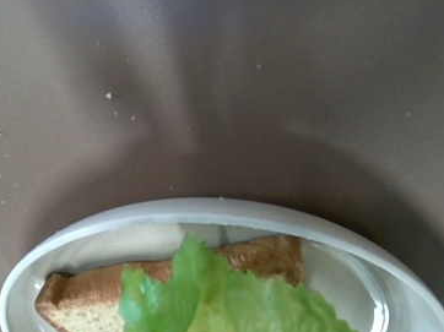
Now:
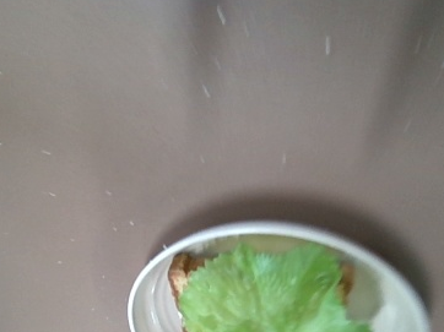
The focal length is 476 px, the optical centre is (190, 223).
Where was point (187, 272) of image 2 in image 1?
[57, 302]
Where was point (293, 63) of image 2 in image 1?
out of view
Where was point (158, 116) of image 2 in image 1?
out of view
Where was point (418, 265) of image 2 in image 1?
[402, 215]
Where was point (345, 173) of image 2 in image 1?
[217, 99]
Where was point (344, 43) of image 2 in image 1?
out of view
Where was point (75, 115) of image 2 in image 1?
out of view
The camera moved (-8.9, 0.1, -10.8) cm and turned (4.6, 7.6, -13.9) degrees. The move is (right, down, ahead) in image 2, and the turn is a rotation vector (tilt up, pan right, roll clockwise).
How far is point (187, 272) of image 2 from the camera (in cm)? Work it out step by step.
Same point in image 1: (57, 302)
Lens distortion: small
With the camera's turn undone = (57, 302) rotated by (-4.6, -7.6, 13.9) degrees = (-37, 302)
Disparity in x = -37 - 187 = -224 px
Pixels from centre = -37 - 190 = -227 px
Depth = (focal length * move right - pixels from centre * move ahead) / disparity = (476 * (-8.9) - (-227) * (-10.8)) / (-224) = (-4236.4 - 2451.6) / (-224) = -6688 / (-224) = 29.9 cm
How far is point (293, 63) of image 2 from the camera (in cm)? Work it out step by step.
Same point in image 1: out of view, so can't triangulate
Estimated depth ≈ 22.8 cm
